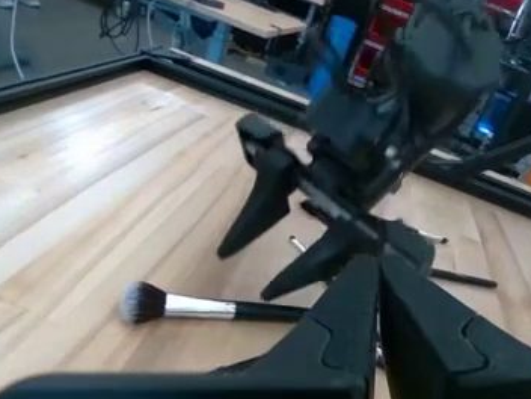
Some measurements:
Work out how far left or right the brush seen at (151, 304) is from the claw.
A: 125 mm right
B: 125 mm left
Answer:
B: 125 mm left
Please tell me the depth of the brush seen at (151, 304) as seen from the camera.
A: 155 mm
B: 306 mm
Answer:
B: 306 mm
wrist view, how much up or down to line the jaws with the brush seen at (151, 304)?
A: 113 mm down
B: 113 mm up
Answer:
A: 113 mm down
